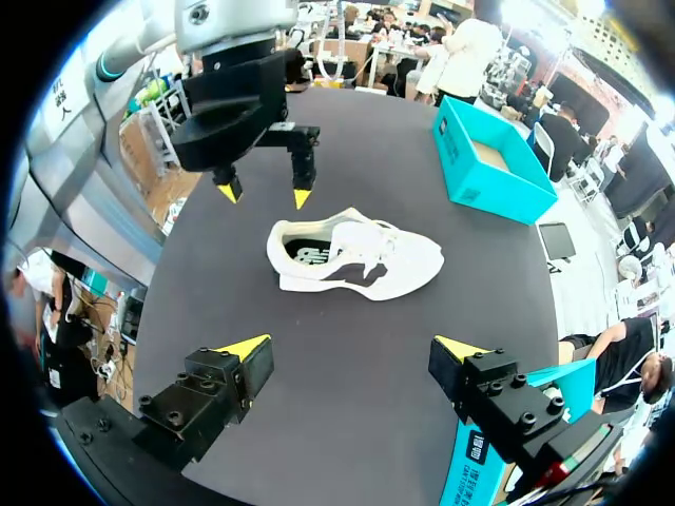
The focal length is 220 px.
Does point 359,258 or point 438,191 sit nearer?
point 359,258

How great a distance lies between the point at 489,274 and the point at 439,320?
6.73 inches

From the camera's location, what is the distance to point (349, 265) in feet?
1.29

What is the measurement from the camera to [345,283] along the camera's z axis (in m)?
0.36

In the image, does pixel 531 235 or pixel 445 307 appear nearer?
pixel 445 307

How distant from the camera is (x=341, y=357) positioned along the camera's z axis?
32.5 cm

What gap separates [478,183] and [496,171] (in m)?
0.06

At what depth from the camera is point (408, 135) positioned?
23.70 inches

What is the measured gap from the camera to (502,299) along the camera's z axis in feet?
1.29

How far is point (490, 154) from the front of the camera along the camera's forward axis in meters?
0.62

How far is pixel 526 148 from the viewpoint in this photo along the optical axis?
487 millimetres

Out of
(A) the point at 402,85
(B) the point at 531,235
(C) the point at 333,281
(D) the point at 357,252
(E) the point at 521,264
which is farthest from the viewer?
(A) the point at 402,85

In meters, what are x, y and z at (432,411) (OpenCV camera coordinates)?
(0.135, 0.258, 0.294)

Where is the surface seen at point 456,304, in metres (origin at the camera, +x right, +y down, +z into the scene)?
(0.195, 0.085, 0.381)

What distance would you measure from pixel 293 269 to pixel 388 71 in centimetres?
289.1

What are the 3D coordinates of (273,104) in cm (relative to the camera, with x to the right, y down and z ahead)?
(-6.5, -12.6, 14.0)

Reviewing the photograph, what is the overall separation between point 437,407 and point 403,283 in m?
0.23

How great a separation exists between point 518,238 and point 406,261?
389 millimetres

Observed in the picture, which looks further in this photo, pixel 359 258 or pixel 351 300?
pixel 351 300

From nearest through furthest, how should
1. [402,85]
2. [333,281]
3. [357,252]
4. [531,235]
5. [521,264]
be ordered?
[357,252]
[333,281]
[521,264]
[531,235]
[402,85]

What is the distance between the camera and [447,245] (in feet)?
1.43

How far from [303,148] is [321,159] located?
0.36 m

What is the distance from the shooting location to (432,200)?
485 millimetres
